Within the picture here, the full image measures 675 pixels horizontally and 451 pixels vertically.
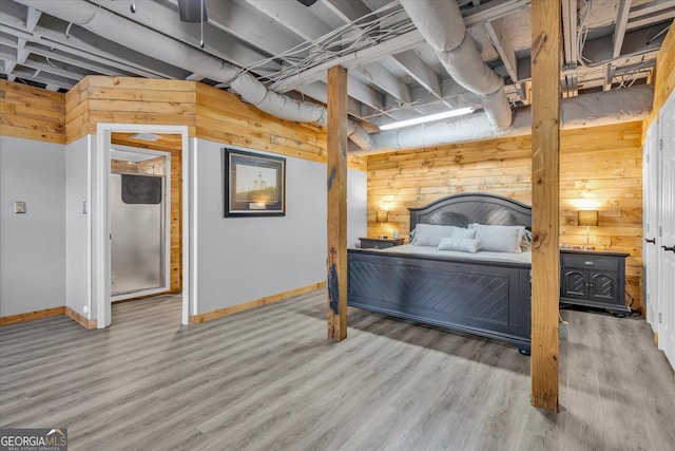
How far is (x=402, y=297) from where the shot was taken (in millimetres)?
3688

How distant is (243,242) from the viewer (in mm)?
4223

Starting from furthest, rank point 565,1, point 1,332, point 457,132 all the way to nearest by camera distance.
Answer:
point 457,132 > point 1,332 > point 565,1

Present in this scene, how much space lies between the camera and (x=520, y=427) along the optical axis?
6.37 feet

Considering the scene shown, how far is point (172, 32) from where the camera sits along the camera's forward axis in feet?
8.71

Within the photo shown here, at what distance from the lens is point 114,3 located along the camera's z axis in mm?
2393

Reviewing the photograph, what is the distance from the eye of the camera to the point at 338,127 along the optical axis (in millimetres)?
3197

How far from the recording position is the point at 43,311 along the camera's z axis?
13.0 feet

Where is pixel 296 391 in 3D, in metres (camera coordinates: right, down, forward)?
(-0.29, 1.19, 2.34)

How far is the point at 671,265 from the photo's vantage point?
2584 millimetres

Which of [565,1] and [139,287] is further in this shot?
[139,287]

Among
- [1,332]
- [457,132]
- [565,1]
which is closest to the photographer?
[565,1]

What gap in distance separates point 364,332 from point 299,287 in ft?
5.92

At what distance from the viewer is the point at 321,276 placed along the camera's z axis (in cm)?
551

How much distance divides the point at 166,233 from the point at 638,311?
264 inches

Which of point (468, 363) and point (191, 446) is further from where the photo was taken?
point (468, 363)

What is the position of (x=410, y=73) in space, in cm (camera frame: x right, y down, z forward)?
(78, -161, 345)

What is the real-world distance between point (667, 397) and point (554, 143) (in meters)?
1.90

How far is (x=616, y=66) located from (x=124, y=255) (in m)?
6.60

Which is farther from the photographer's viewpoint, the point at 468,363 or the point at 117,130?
the point at 117,130

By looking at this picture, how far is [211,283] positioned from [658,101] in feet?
16.4

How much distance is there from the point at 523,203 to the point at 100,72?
5.75 m

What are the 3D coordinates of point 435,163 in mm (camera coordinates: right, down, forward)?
(1782, -1136, 5957)
